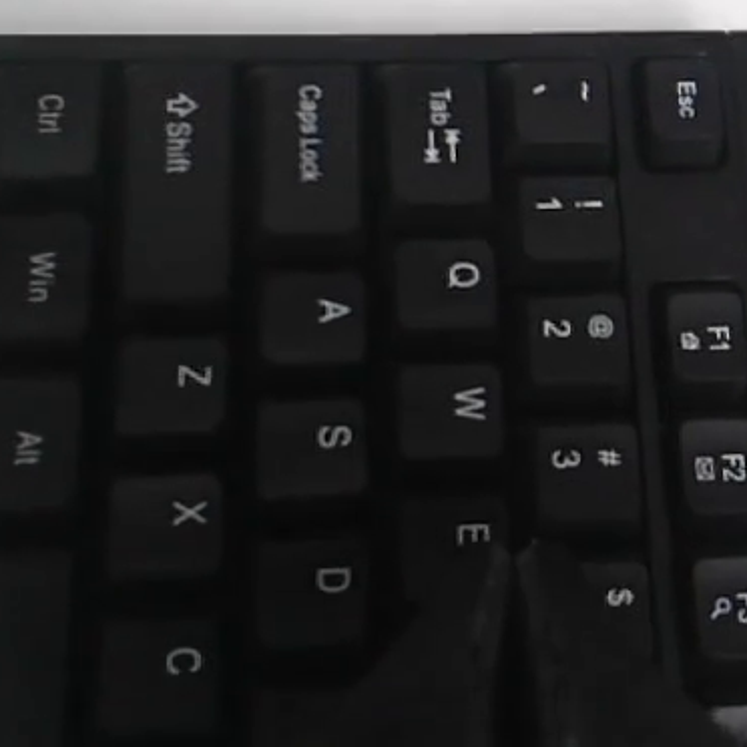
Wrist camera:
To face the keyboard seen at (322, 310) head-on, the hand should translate 3 cm to the left and 4 cm up.
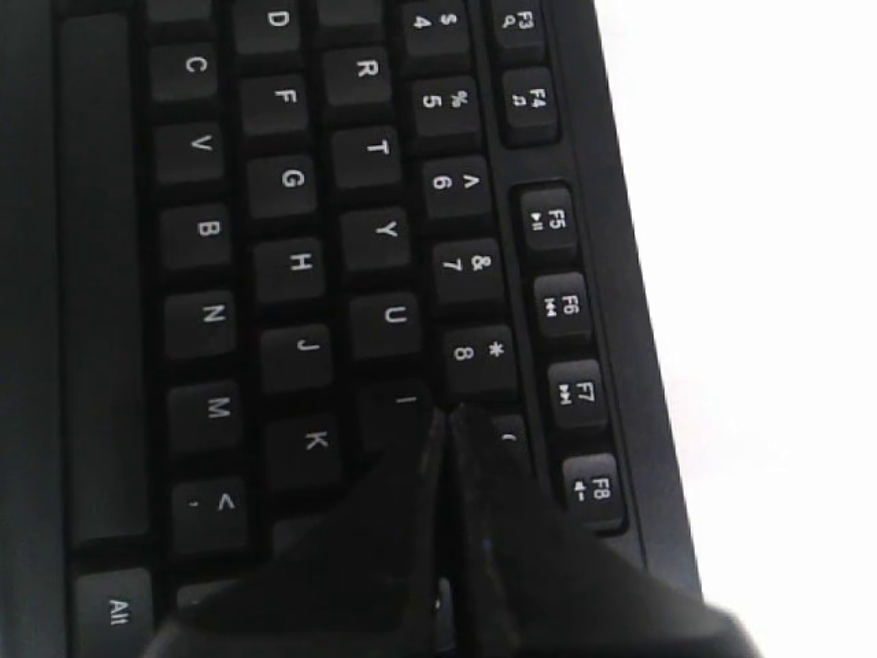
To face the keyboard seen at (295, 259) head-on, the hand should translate 3 cm to the left and 3 cm up.
